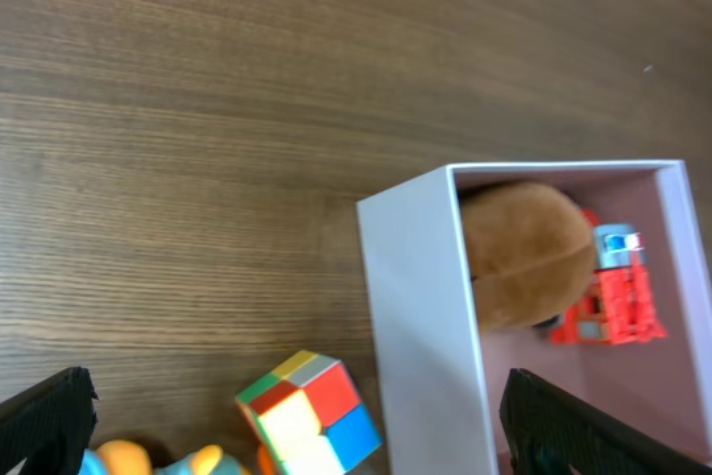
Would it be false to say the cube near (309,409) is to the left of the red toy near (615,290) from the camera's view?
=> no
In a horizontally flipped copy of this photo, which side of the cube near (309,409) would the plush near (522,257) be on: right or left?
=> left
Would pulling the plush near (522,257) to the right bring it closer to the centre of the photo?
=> no
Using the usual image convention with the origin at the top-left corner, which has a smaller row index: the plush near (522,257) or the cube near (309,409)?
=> the plush
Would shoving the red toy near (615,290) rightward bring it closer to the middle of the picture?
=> no
